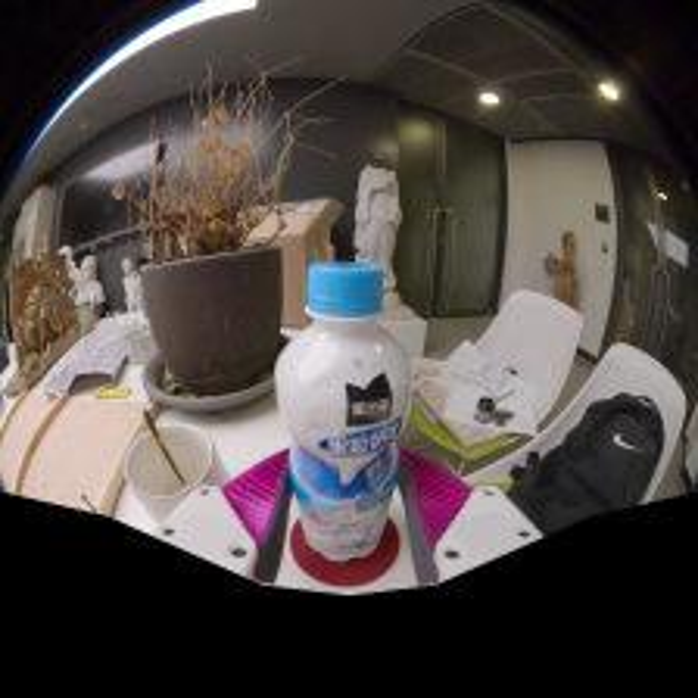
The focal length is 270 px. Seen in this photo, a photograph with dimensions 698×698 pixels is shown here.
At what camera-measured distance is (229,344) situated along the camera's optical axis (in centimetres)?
32.2

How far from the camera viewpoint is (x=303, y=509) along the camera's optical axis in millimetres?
128

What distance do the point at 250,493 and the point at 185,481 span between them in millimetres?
167

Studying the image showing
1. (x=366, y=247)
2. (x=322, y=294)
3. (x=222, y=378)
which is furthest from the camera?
(x=366, y=247)

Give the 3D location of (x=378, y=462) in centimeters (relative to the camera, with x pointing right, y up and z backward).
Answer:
(1.2, -5.2, -11.4)

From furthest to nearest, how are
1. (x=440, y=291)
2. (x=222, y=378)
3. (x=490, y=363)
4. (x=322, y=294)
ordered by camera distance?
(x=440, y=291) → (x=490, y=363) → (x=222, y=378) → (x=322, y=294)

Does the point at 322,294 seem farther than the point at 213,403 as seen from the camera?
No

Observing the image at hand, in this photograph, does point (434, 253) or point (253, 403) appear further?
point (434, 253)

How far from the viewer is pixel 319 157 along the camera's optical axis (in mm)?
2091

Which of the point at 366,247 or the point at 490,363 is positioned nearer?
the point at 490,363

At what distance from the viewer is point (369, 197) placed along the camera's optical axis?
6.113ft

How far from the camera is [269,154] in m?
1.914

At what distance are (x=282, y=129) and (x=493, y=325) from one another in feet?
8.074

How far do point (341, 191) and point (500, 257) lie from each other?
2.371m

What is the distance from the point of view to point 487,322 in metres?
3.302

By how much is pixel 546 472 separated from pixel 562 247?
9.175 ft

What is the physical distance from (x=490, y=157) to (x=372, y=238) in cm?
247.6

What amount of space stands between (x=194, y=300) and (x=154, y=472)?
0.640 ft

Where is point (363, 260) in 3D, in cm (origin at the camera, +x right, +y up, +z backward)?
(9.8, 69.6, -209.6)

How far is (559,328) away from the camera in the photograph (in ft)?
2.420

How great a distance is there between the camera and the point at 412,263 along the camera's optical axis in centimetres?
294.2

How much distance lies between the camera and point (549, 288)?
2621mm

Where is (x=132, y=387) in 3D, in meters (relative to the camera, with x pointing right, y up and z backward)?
(-0.392, -0.073, -0.364)
